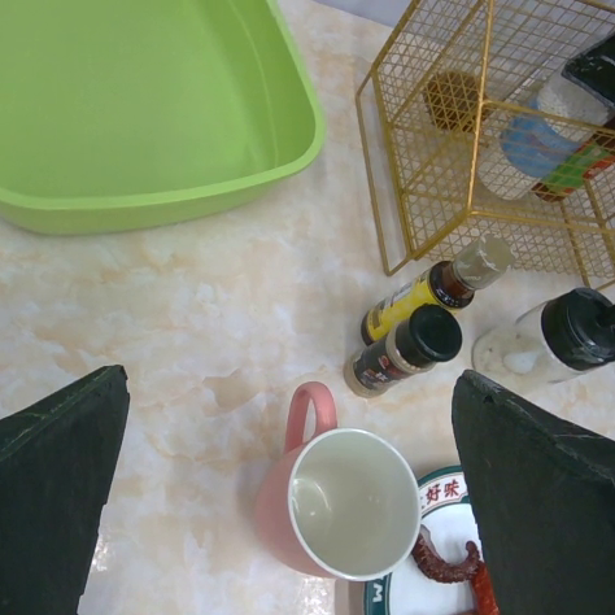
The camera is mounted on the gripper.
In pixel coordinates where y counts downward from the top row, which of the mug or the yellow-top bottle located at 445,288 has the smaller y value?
The yellow-top bottle.
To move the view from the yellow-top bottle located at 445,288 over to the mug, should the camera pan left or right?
Left.
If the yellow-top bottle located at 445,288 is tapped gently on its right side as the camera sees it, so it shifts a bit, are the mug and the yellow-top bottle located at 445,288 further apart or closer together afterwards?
Closer together.
